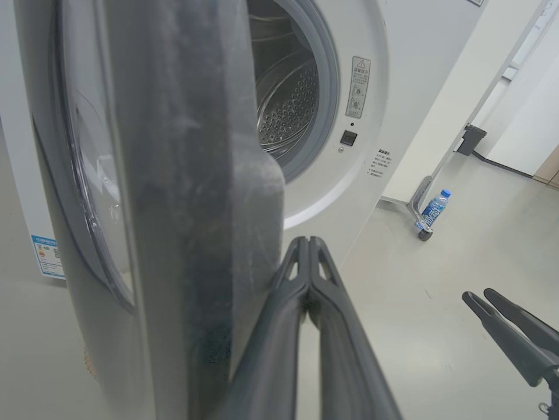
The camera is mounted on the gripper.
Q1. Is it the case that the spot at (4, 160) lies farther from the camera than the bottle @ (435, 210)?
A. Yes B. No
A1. B.

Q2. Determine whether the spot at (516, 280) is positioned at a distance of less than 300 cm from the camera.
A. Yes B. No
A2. A.

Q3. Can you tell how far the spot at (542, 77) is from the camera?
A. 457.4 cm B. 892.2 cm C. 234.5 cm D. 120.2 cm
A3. C.

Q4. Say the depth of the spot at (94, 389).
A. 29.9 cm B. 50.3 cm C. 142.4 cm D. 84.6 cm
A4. B.

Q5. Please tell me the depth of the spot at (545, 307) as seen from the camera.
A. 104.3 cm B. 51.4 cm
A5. A.

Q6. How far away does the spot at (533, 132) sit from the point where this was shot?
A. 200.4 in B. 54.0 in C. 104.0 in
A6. C.

